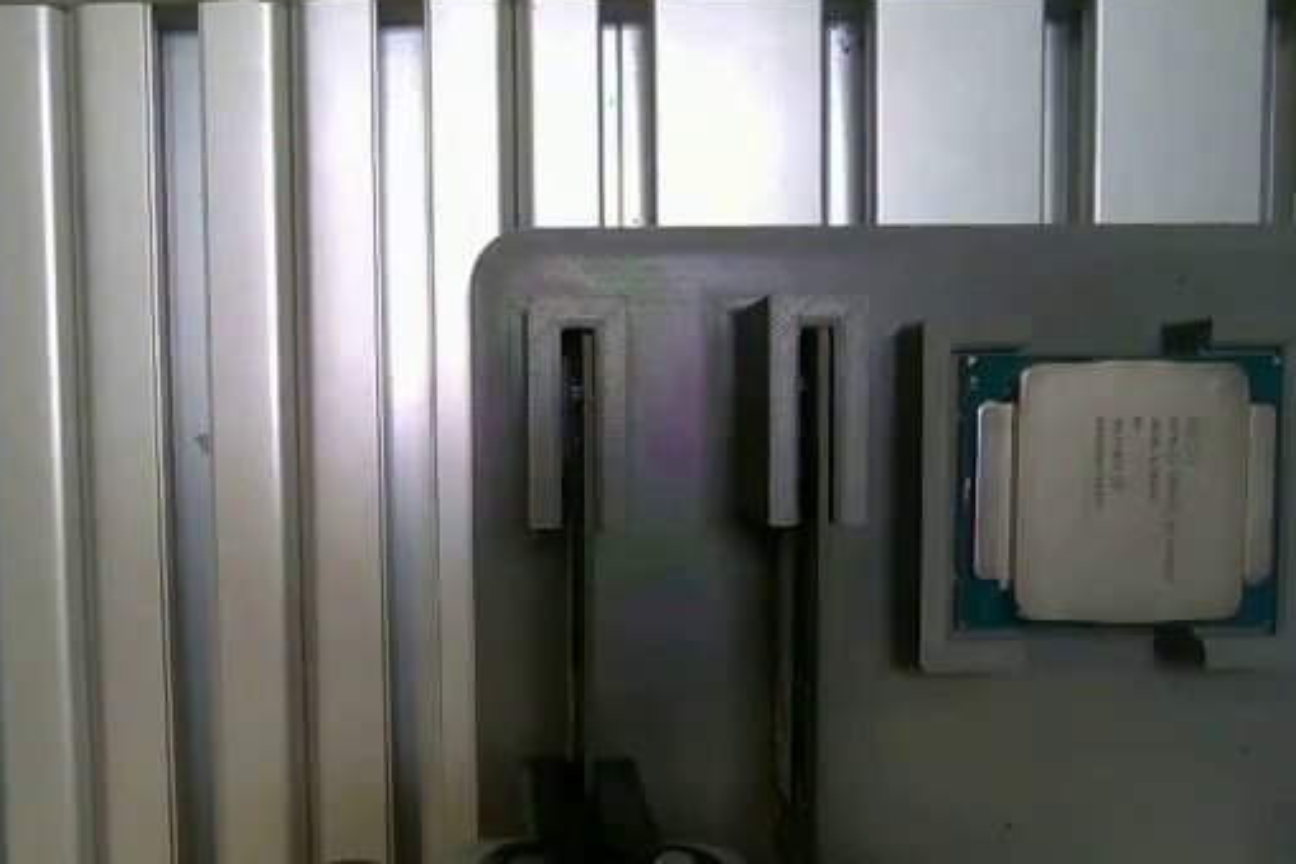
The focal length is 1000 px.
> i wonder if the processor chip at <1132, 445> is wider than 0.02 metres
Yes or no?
Yes.
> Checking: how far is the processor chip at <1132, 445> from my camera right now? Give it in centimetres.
The camera is 15.6 centimetres from the processor chip at <1132, 445>.
